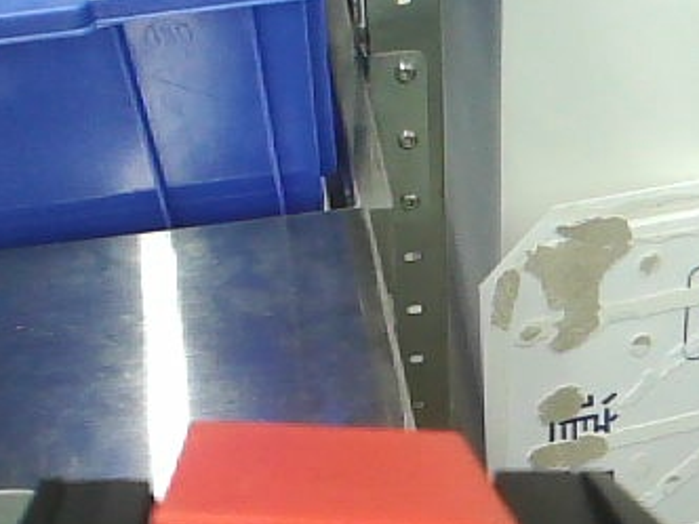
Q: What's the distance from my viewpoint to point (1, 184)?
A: about 549 millimetres
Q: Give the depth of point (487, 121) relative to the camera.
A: about 806 millimetres
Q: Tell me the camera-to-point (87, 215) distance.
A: about 567 millimetres
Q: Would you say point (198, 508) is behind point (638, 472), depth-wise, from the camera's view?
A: no
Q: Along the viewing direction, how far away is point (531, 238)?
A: about 854 millimetres
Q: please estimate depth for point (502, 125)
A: about 786 millimetres
